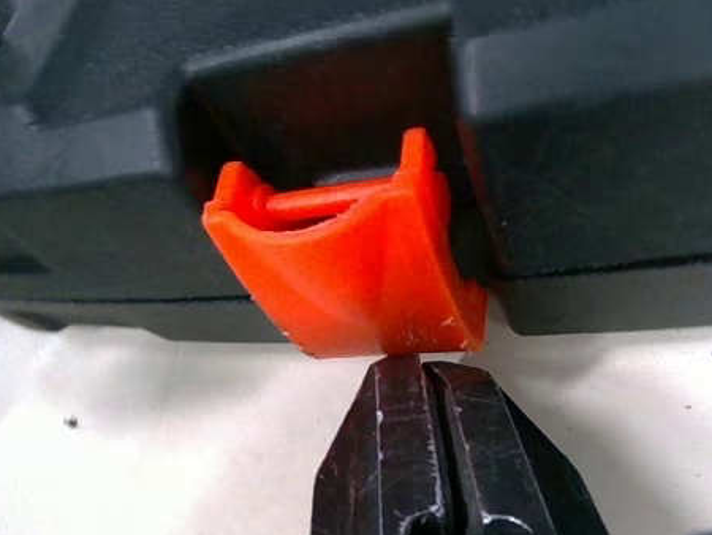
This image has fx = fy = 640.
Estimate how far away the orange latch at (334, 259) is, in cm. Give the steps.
Real size ≈ 2.7 cm
Endpoints: (237, 278), (448, 238)
Size in pixels = sqrt((448 - 237)^2 + (278 - 238)^2) = 215 px
Distance = focal length * real size / size in pixels = 640 * 2.7 / 215 = 8.0 cm
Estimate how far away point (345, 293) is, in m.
0.082
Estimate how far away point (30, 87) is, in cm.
8.1
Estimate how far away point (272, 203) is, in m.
0.079
